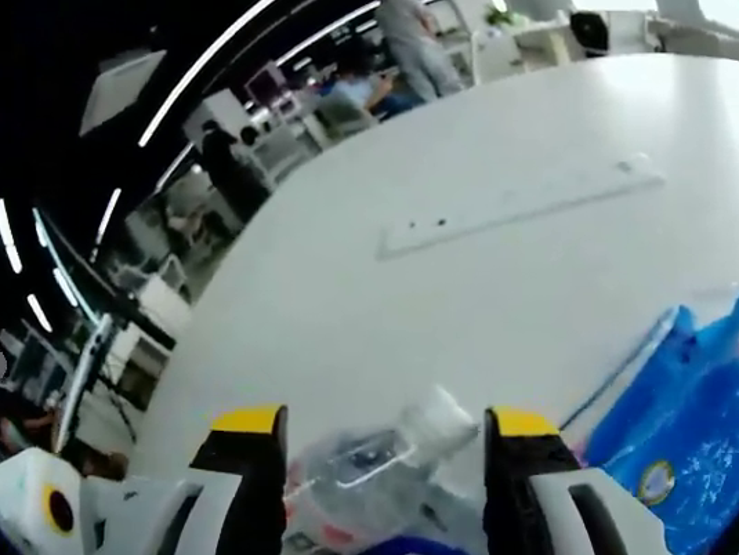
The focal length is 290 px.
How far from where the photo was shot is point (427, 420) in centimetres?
10.7

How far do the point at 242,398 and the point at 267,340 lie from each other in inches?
2.77

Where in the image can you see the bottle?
(373, 471)

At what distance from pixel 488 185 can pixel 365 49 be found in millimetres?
3037

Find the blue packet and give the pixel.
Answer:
(699,414)

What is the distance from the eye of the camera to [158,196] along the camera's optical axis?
364.6 cm

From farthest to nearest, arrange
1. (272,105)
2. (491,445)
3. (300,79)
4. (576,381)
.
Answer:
(300,79)
(272,105)
(576,381)
(491,445)

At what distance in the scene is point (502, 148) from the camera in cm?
31.6

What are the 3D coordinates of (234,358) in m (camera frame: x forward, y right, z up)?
(0.312, -0.162, -0.096)

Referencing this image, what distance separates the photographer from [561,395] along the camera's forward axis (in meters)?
0.119

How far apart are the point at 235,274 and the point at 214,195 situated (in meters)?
4.260

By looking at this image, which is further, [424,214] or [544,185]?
[424,214]

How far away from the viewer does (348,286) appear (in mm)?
285

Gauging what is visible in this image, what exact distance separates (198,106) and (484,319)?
5.728m

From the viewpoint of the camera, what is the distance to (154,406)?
0.358 metres

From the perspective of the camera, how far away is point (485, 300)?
7.45 inches

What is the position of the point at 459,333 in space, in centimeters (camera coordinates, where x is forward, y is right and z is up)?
(18.4, 5.9, -3.7)

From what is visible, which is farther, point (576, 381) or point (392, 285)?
point (392, 285)

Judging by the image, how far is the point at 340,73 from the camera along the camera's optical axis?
189.1 centimetres
